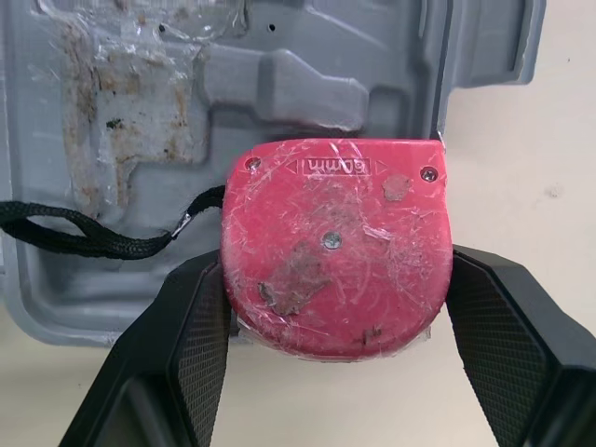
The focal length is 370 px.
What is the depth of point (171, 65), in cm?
10.0
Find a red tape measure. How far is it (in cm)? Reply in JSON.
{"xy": [335, 256], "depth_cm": 8.6}
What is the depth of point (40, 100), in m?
0.088
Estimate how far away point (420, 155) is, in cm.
9.3
